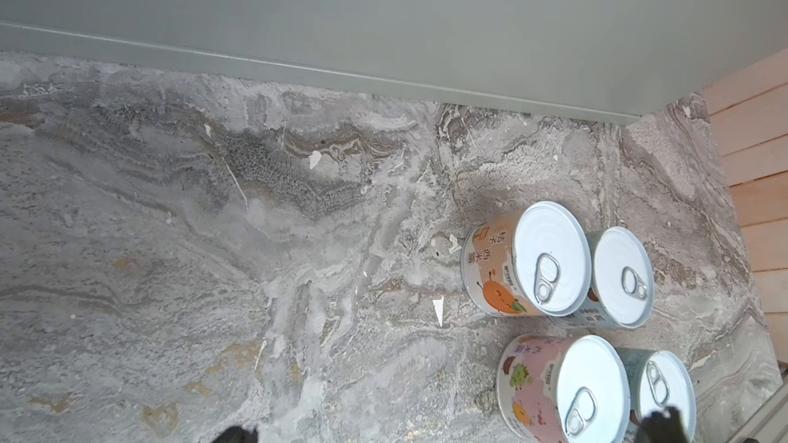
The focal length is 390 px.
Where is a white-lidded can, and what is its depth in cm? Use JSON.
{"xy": [525, 252], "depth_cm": 25.9}
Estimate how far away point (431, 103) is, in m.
0.318
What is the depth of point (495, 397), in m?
0.295
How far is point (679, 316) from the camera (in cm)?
44.7
